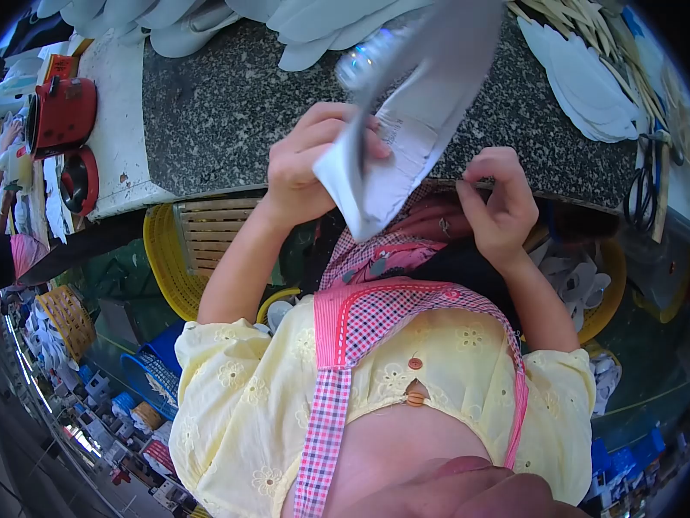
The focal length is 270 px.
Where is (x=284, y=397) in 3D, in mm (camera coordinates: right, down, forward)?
(-46, 108, 182)

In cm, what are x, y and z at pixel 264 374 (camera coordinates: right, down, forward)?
(-6.6, 9.5, 19.5)

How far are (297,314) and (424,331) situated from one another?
5.10 inches

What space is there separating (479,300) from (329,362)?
0.455 feet

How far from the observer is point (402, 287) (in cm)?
27.7

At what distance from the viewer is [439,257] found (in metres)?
0.389

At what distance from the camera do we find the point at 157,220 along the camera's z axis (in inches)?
37.35

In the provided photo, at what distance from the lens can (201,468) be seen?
5.21 inches

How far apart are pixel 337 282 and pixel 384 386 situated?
218 millimetres

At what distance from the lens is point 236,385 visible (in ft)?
0.630

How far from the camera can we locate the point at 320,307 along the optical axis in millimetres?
248

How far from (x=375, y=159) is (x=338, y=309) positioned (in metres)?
0.138

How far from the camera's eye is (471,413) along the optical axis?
0.537 ft

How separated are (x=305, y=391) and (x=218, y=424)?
0.077m

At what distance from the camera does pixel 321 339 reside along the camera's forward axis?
0.219 metres

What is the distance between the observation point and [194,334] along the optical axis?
0.236 meters

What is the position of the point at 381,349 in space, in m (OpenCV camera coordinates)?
(0.034, 0.082, 0.230)
